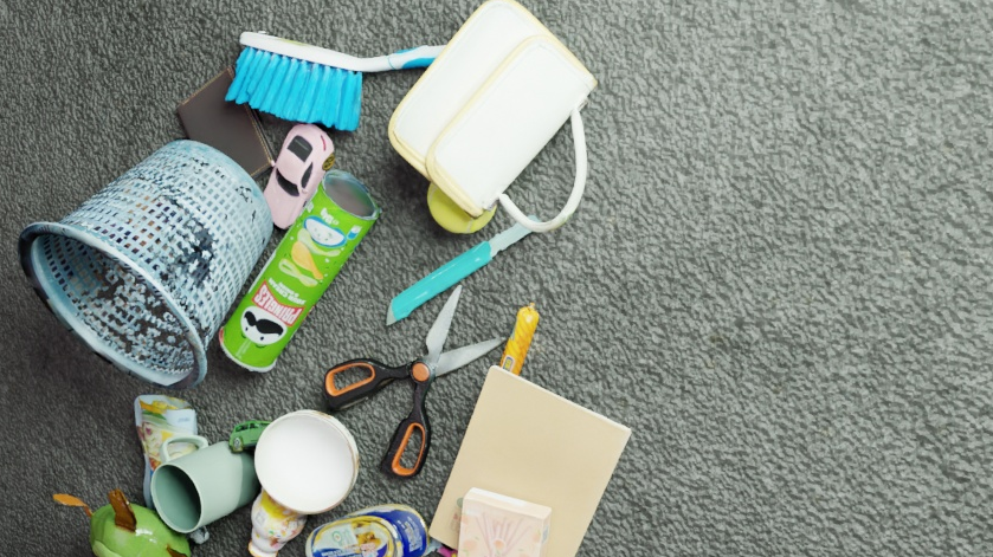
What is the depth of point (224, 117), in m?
1.18
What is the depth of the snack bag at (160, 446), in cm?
135.6
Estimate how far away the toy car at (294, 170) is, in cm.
114.0
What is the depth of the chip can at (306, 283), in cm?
114.6
